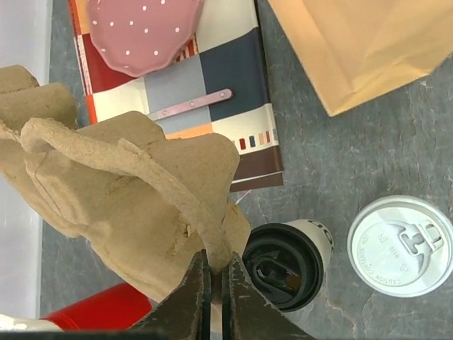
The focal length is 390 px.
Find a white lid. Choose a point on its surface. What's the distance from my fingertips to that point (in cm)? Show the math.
Where the fingertips would meet: pixel (219, 257), depth ≈ 14.9 cm
White lid: pixel (403, 241), depth ≈ 33.4 cm
Forward = object depth − fingertip depth = 33.4 − 14.9 = 18.5 cm
Right of the fingertips ≈ 15.6 cm
Down from the fingertips ≈ 1.0 cm
Distance = √(forward² + right² + down²) = √(18.5² + 15.6² + 1.0²) = 24.2 cm
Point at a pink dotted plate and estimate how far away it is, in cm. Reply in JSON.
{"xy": [143, 11], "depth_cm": 53.9}
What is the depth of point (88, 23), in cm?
58.2
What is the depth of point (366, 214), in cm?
34.6
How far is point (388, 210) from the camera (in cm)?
33.4
